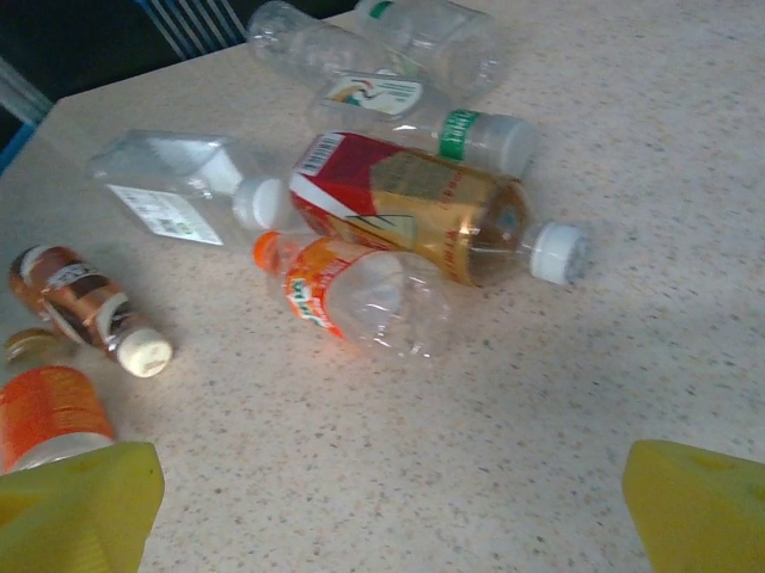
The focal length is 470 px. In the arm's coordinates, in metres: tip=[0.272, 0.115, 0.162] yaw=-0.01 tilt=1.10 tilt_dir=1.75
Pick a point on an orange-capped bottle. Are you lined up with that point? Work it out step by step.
Orange-capped bottle: at (353, 293)
Where the gripper would land if it went straight down: (508, 545)
Error right in the picture ≈ -0.052 m
Error up in the picture ≈ 0.110 m
Picture right, in the arm's axes = (cos(yaw), sin(yaw)) = (cos(-0.01), sin(-0.01)) = (1.000, -0.010)
Picture up, in the arm's axes = (-sin(yaw), cos(yaw)) = (0.010, 1.000)
Move = error right · picture right + error up · picture up = -0.052 · (1.000, -0.010) + 0.110 · (0.010, 1.000) = (-0.051, 0.111) m
Target = tip + move = (0.272, 0.115) + (-0.051, 0.111) = (0.221, 0.226) m
Length of the move = √((-0.051)² + 0.111²) = 0.122 m
Lined up (within 0.02 m)? 0.122 ≥ 0.02, so no
